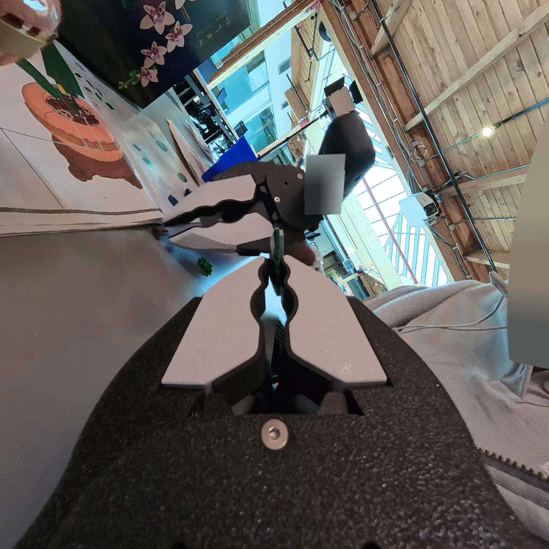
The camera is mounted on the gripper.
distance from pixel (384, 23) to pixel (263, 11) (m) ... 2.33
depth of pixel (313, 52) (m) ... 4.40
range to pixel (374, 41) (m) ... 3.36
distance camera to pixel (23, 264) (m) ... 0.09
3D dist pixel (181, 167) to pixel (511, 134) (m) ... 3.75
